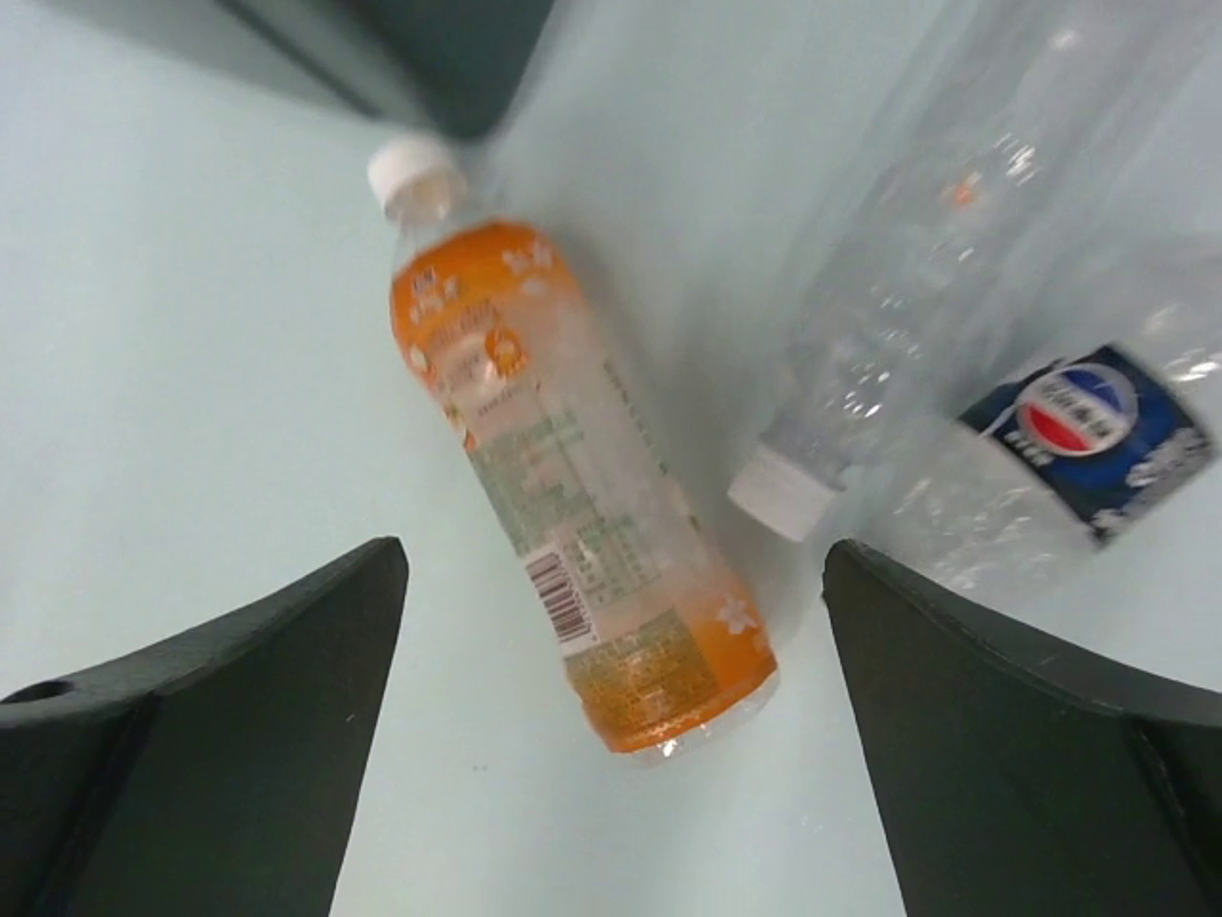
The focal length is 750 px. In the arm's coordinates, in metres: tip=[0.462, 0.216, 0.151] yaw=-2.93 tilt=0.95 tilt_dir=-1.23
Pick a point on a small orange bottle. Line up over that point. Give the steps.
Small orange bottle: at (659, 629)
Going straight down, the gripper lands at: (663, 532)
Error right in the picture ≈ -0.001 m
Error up in the picture ≈ -0.027 m
Picture right, in the arm's axes = (cos(yaw), sin(yaw)) = (cos(-2.93), sin(-2.93)) = (-0.978, -0.210)
Picture up, in the arm's axes = (-sin(yaw), cos(yaw)) = (0.210, -0.978)
Move = error right × picture right + error up × picture up = -0.001 × (-0.978, -0.210) + (-0.027) × (0.210, -0.978) = (-0.005, 0.027) m
New position = tip + move = (0.462, 0.216) + (-0.005, 0.027) = (0.457, 0.243) m
Length of the move = √((-0.005)² + 0.027²) = 0.027 m
Lined up before moving (within 0.02 m)? 0.027 ≥ 0.02, so no
